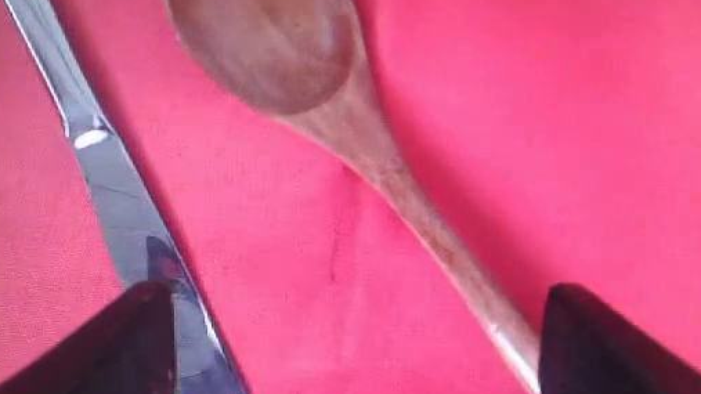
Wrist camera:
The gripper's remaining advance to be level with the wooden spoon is 6.5 centimetres.
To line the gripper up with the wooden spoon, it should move 2.1 centimetres left and 4.5 centimetres up.
